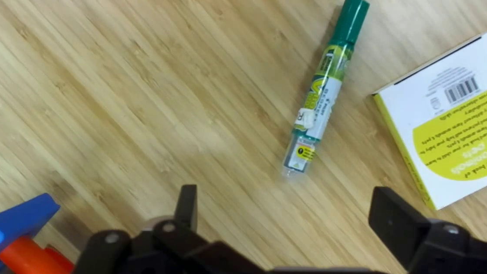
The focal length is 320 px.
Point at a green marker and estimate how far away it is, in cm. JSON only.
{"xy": [310, 124], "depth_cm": 22.0}
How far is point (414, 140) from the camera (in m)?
0.233
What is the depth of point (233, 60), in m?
0.242
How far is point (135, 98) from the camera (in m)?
0.249
